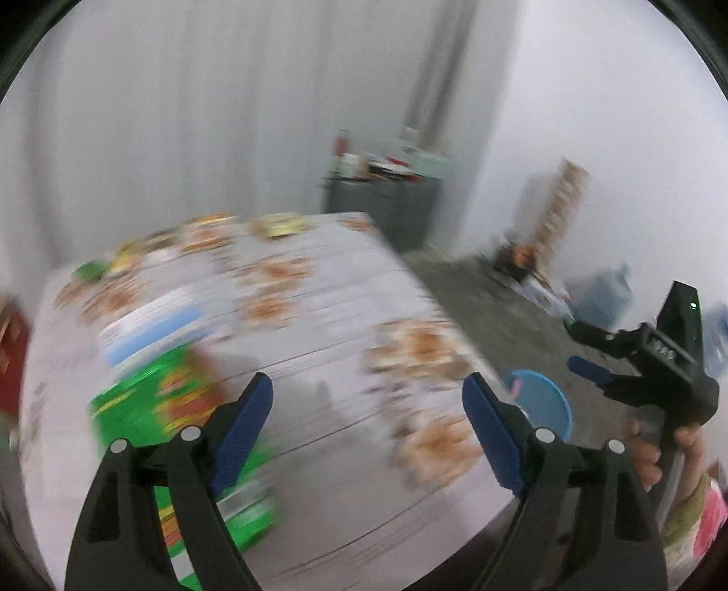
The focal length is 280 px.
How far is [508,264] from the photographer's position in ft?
4.306

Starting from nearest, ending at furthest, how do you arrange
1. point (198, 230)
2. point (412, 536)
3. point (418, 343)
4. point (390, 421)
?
point (412, 536), point (390, 421), point (418, 343), point (198, 230)

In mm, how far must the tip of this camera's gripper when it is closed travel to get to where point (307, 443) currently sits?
140

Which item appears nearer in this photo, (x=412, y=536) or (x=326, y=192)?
(x=412, y=536)

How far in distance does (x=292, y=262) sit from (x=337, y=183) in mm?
756

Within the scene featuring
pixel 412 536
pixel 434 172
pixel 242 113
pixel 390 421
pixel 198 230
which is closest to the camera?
pixel 412 536

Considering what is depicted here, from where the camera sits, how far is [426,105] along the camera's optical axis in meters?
1.179

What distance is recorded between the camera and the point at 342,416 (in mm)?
254

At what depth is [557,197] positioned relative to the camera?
1.175 m

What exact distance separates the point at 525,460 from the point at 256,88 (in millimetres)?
1079

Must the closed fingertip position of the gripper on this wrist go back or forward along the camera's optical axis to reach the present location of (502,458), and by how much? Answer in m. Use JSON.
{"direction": "back", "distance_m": 0.062}

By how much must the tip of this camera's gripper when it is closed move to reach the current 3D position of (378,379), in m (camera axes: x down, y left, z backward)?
(0.044, -0.015, -0.163)

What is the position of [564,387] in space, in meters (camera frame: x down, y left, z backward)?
(0.343, -0.845, -0.928)

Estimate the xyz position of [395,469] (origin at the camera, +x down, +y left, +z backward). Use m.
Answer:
(0.146, -0.027, -0.219)

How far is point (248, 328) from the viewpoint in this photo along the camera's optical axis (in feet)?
1.034

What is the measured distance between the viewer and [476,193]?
4.224 ft

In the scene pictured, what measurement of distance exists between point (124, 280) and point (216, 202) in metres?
0.730

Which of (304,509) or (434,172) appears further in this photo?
(434,172)

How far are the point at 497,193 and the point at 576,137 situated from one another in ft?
2.539

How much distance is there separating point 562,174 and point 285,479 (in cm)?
167.9

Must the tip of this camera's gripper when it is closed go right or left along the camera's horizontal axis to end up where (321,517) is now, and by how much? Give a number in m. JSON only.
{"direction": "left", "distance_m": 0.035}

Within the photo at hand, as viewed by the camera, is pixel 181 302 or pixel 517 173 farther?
pixel 517 173

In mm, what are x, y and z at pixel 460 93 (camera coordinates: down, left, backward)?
(-1116, -500, -1088)

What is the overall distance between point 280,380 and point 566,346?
1.395 metres

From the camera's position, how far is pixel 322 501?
0.613 feet

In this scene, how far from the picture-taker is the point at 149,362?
223mm

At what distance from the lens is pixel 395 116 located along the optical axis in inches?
45.85
